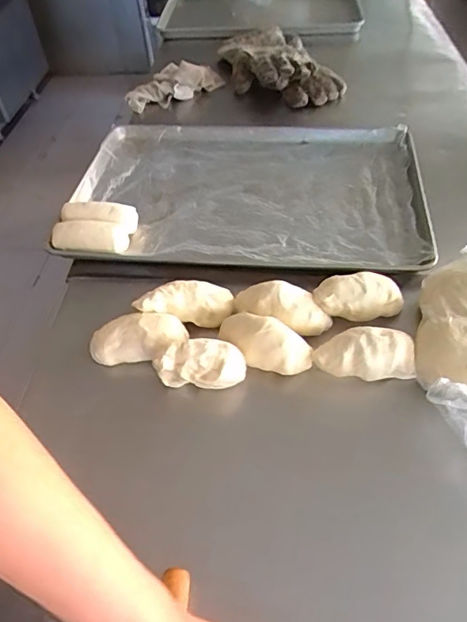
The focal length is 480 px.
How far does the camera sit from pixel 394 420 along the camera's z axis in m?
0.566

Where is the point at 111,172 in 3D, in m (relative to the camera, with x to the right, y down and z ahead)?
(-0.233, -0.263, 0.916)

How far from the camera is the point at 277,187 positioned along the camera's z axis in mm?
862

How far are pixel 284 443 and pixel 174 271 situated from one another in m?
0.317

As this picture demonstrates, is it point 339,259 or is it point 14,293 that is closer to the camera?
point 339,259

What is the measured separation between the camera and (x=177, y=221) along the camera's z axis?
0.826m

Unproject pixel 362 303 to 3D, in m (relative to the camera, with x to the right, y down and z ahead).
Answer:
(0.167, -0.010, 0.620)

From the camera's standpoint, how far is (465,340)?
545mm

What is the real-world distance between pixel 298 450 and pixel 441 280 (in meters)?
0.289

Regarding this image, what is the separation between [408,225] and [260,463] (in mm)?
443

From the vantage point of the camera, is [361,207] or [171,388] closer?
[171,388]

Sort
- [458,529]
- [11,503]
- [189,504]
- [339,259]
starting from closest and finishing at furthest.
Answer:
1. [11,503]
2. [458,529]
3. [189,504]
4. [339,259]

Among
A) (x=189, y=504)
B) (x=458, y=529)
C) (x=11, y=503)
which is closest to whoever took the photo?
(x=11, y=503)

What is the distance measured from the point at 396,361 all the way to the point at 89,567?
1.264 feet

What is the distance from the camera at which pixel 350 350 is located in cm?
56.1

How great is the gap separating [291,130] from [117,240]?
1.482 ft

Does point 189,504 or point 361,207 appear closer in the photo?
point 189,504

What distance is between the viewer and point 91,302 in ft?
2.516

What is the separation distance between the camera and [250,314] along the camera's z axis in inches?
24.07

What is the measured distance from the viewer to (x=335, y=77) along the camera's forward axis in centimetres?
109.4

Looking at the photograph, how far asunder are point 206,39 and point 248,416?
1155 mm

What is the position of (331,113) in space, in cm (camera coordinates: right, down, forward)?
(22.8, -46.1, 112.4)

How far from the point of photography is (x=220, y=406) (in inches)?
23.84
